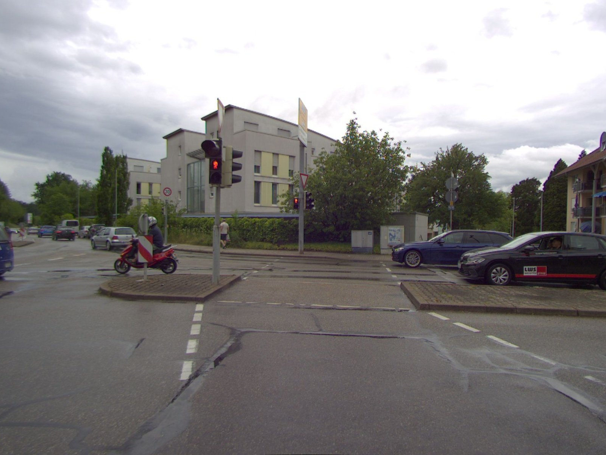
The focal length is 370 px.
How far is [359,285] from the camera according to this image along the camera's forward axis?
8205 millimetres

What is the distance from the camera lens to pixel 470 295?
702cm

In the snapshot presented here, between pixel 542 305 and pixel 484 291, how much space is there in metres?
1.10

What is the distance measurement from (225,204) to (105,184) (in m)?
31.3

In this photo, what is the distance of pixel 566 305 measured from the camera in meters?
6.43

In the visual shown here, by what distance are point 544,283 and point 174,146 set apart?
46555 millimetres

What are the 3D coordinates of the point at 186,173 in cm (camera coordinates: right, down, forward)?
(-1436, -637, 4637)

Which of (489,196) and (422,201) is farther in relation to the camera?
(422,201)

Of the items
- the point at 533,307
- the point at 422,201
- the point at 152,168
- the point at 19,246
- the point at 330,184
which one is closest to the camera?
the point at 533,307

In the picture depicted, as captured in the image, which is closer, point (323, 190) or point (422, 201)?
point (323, 190)

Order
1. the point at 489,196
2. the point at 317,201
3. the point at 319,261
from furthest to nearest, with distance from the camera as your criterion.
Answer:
the point at 489,196 → the point at 317,201 → the point at 319,261

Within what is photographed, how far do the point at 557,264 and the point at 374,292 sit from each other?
5.18 metres

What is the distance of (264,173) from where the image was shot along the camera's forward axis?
3606cm

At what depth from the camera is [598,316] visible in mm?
6023

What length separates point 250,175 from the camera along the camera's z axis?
35.0m

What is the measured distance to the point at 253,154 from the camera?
35.4 meters

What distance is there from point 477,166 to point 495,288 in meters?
32.9

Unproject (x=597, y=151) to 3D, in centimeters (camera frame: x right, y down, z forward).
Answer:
(2970, -735, 3719)

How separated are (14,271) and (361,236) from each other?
46.7 feet

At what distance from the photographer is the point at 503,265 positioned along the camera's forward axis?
939cm

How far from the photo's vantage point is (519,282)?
865 centimetres

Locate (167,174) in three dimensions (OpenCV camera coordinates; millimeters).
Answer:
(-17961, -6707, 49988)

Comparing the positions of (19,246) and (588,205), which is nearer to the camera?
(19,246)
